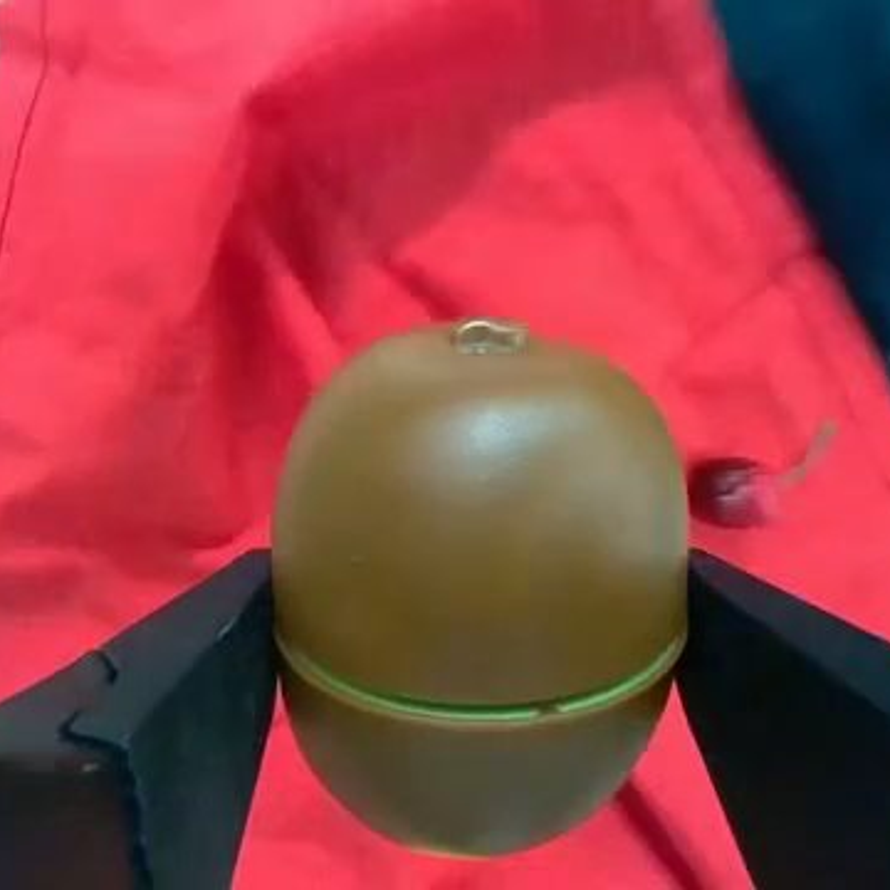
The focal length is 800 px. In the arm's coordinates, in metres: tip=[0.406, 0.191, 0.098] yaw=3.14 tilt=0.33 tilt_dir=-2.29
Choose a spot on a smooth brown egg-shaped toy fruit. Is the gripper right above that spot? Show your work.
Smooth brown egg-shaped toy fruit: pixel (478, 515)
Spot straight below the gripper: (489, 591)
Error right in the picture ≈ -0.010 m
Error up in the picture ≈ 0.016 m
Picture right, in the arm's axes = (cos(yaw), sin(yaw)) = (cos(3.14), sin(3.14)) = (-1.000, 0.002)
Picture up, in the arm's axes = (-sin(yaw), cos(yaw)) = (-0.002, -1.000)
Move = error right × picture right + error up × picture up = -0.010 × (-1.000, 0.002) + 0.016 × (-0.002, -1.000) = (0.010, -0.016) m
Goal = tip + move = (0.406, 0.191) + (0.010, -0.016) = (0.416, 0.175) m
Distance to move = √(0.010² + (-0.016)²) = 0.019 m
Lined up (within 0.02 m)? 0.019 < 0.02, so yes
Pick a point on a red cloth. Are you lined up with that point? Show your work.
Red cloth: pixel (275, 176)
Spot straight below the gripper: (489, 591)
Error right in the picture ≈ -0.023 m
Error up in the picture ≈ 0.075 m
Picture right, in the arm's axes = (cos(yaw), sin(yaw)) = (cos(3.14), sin(3.14)) = (-1.000, 0.002)
Picture up, in the arm's axes = (-sin(yaw), cos(yaw)) = (-0.002, -1.000)
Move = error right × picture right + error up × picture up = -0.023 × (-1.000, 0.002) + 0.075 × (-0.002, -1.000) = (0.023, -0.075) m
Goal = tip + move = (0.406, 0.191) + (0.023, -0.075) = (0.429, 0.116) m
Distance to move = √(0.023² + (-0.075)²) = 0.078 m
Lined up (within 0.02 m)? 0.078 ≥ 0.02, so no
